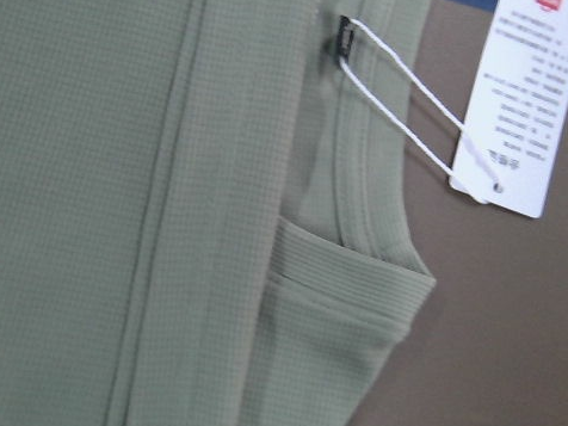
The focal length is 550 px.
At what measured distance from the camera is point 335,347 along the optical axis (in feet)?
0.640

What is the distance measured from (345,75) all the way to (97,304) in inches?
4.72

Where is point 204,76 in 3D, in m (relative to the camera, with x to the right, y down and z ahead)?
(-0.027, -0.047, 0.189)

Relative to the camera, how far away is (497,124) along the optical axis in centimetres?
21.8

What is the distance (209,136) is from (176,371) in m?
0.080

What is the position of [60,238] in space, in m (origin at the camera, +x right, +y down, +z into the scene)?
(-0.074, 0.008, 0.180)

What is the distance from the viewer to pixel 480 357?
0.700 ft

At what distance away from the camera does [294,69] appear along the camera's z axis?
0.191 meters

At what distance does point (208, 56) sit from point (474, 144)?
0.106m

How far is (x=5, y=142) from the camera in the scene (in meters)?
0.176

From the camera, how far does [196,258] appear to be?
184mm

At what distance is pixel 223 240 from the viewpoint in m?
0.185

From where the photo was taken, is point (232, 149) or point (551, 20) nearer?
point (232, 149)

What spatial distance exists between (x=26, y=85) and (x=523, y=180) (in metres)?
0.184

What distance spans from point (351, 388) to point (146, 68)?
13.3 centimetres

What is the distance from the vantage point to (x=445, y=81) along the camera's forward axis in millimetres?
215

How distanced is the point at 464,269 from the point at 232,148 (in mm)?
100

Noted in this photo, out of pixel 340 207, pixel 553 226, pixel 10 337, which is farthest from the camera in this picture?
pixel 553 226

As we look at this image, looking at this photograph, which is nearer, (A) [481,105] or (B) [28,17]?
(B) [28,17]

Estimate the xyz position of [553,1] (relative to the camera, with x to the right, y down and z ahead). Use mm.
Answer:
(107, -84, 225)

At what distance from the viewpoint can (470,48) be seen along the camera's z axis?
0.217 meters

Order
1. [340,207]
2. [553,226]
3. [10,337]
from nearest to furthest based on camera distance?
1. [10,337]
2. [340,207]
3. [553,226]

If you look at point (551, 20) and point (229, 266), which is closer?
point (229, 266)
